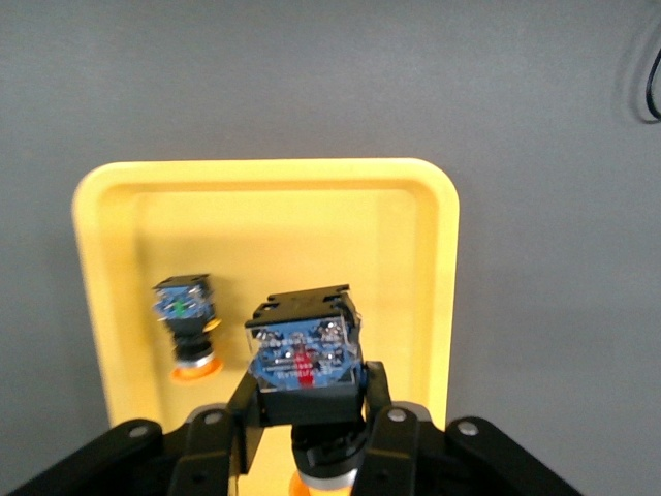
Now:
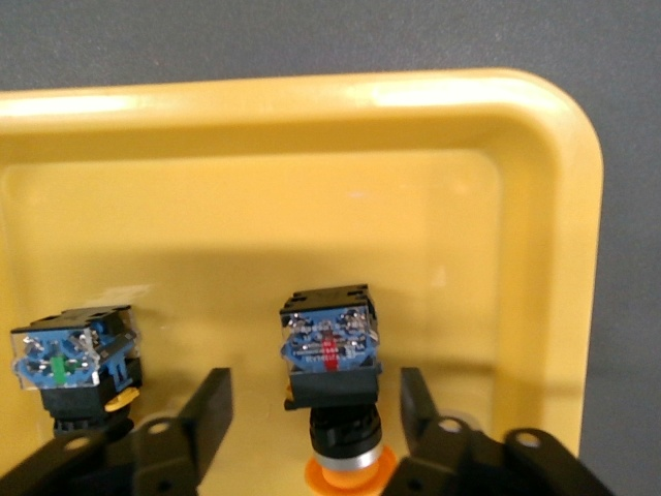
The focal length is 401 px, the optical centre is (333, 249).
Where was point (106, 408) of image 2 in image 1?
[204, 329]
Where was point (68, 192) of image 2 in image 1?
[172, 209]
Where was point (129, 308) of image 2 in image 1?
[209, 275]
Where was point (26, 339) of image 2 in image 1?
[160, 292]
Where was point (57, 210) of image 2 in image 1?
[165, 219]
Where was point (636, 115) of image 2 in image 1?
[484, 172]
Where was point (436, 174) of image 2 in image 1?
[382, 201]
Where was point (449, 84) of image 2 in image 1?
[386, 164]
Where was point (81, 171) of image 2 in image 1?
[181, 196]
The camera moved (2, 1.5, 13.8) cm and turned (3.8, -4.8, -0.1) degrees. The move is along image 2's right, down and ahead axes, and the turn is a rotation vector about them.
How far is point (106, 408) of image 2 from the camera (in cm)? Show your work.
Same point in image 1: (204, 329)
Lens distortion: small
Corrected for the turn = (204, 329) rotated by (-3.8, 4.8, 0.1) degrees = (238, 355)
Disparity in x = 238 - 106 = 132 px
Pixels from centre = 238 - 333 = -95 px
Depth = (focal length * move right - pixels from centre * move ahead) / disparity = (401 * 2 - (-95) * 13.8) / 132 = (802 - (-1311)) / 132 = 2113 / 132 = 16.0 cm
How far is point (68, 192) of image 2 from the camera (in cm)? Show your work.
Same point in image 1: (172, 209)
Lens distortion: small
Corrected for the turn = (172, 209) rotated by (-3.8, 4.8, 0.1) degrees = (210, 236)
Disparity in x = 210 - 68 = 142 px
Pixels from centre = 210 - 333 = -123 px
Depth = (focal length * move right - pixels from centre * move ahead) / disparity = (401 * 2 - (-123) * 13.8) / 142 = (802 - (-1697.4)) / 142 = 2499.4 / 142 = 17.6 cm
